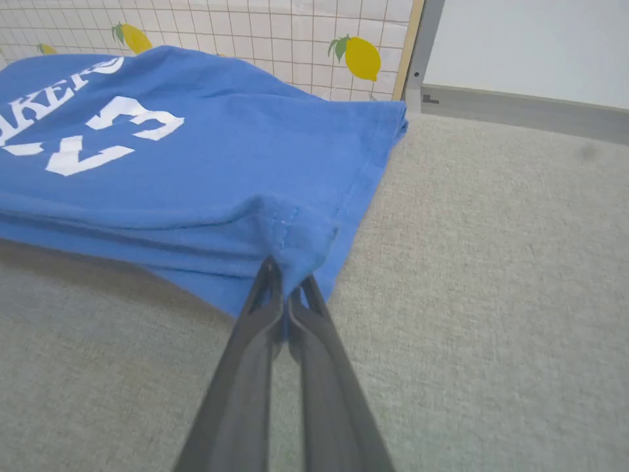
the depth at pixel (500, 273) (cm)? Roughly is fine. ~19 centimetres
Which has more distance from the camera: pixel (52, 39) or pixel (213, 324)? pixel (52, 39)
Distance of pixel (599, 398) from the lens (cm)? Roughly is fine. ~16 centimetres
is pixel (122, 148) more distant from the lens than pixel (61, 439)
Write 1 for yes and 0 for no. 1
